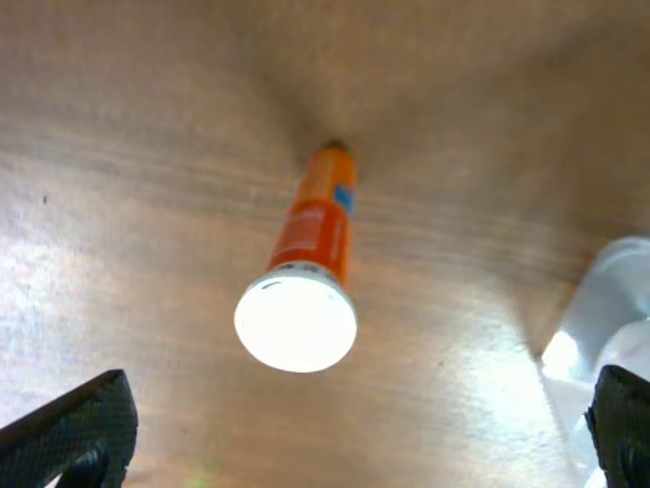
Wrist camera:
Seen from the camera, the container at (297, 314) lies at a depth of 13.6 cm.
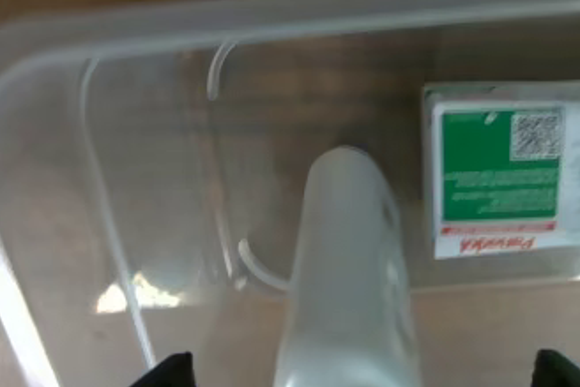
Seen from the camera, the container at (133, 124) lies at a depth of 19.5 cm.
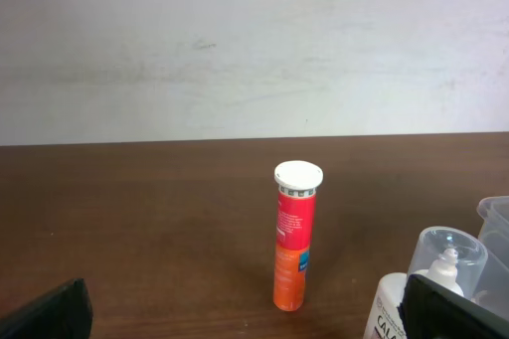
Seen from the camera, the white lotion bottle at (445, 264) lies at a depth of 17.5 cm.
